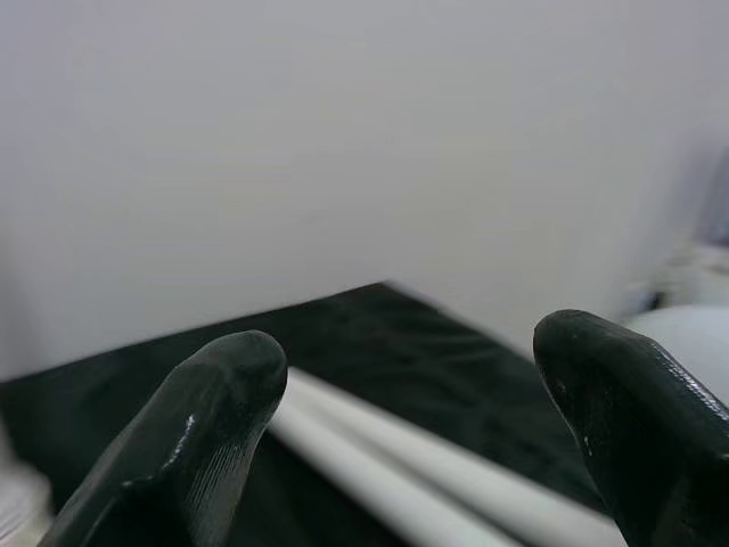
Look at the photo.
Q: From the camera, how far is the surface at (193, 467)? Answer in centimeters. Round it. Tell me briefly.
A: In this image, the depth of the surface at (193, 467) is roughly 6 centimeters.
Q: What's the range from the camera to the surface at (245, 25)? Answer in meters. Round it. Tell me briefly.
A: The surface at (245, 25) is at a depth of 0.41 meters.
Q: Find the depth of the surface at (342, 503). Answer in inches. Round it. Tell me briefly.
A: The z-distance from the camera to the surface at (342, 503) is 12 inches.
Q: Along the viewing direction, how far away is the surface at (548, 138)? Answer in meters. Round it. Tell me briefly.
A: Along the camera's viewing axis, the surface at (548, 138) is 0.78 meters out.
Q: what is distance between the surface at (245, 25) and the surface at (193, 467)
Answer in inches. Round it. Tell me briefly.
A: The distance from the surface at (245, 25) to the surface at (193, 467) is 17 inches.
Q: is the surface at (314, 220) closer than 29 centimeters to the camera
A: no
